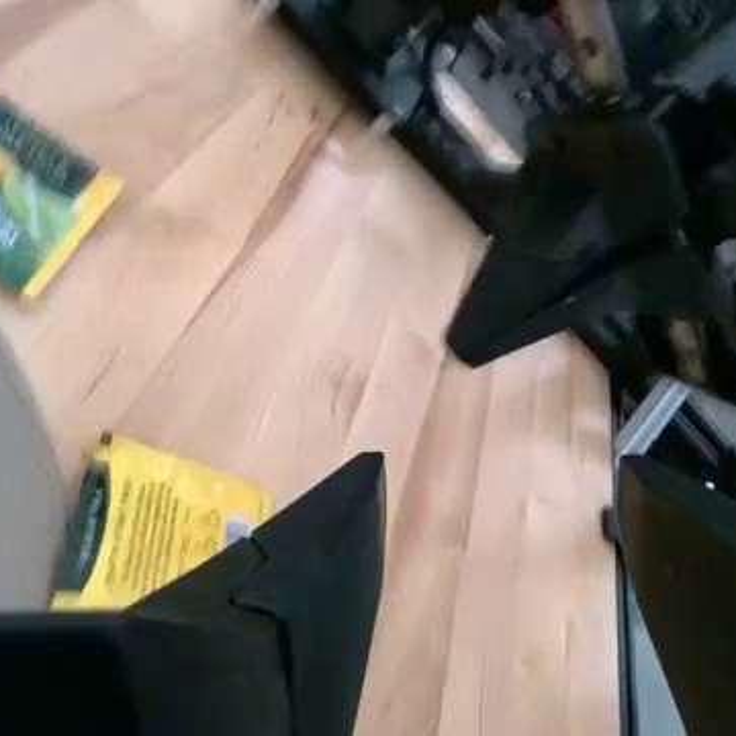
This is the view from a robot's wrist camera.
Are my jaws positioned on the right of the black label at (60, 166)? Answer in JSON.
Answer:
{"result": true}
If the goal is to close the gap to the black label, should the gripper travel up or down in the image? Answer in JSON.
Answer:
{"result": "up"}
